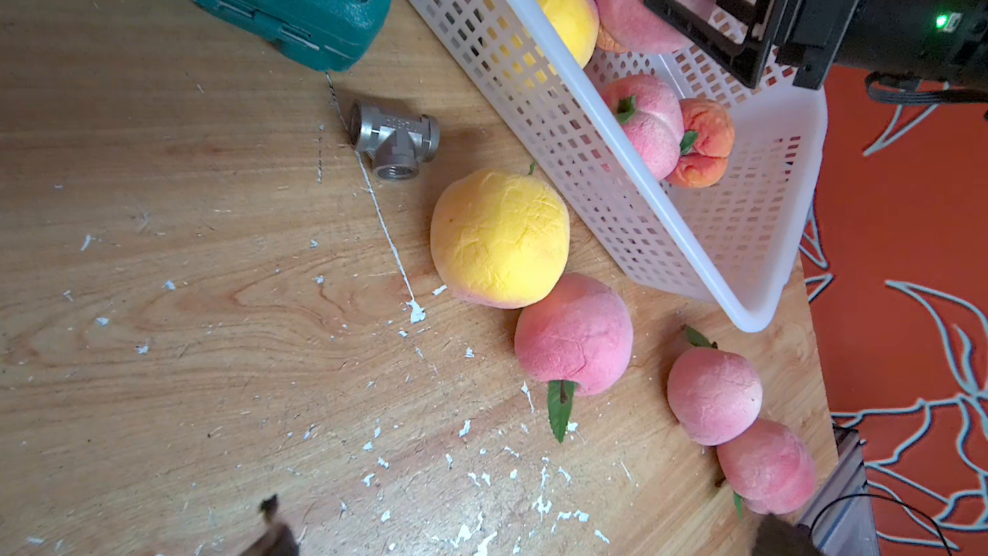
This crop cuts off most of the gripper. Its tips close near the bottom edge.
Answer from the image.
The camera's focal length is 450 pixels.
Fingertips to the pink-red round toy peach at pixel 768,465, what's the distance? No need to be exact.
About 15in

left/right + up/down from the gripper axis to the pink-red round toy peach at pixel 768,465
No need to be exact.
9in to the right; 8in down

